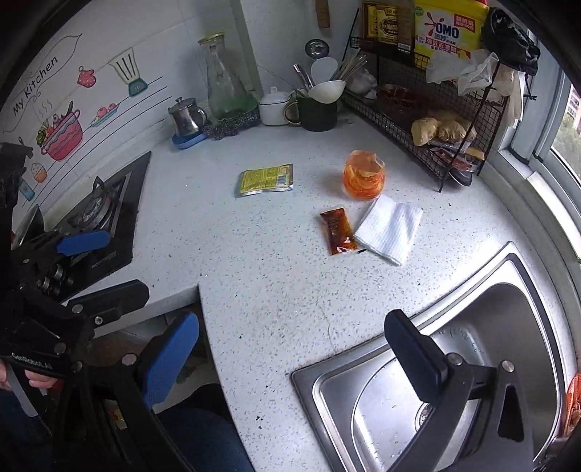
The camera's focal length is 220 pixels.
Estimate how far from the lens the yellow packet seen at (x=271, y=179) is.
36.5 cm

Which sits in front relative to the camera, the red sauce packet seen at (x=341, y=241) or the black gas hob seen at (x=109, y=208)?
the red sauce packet

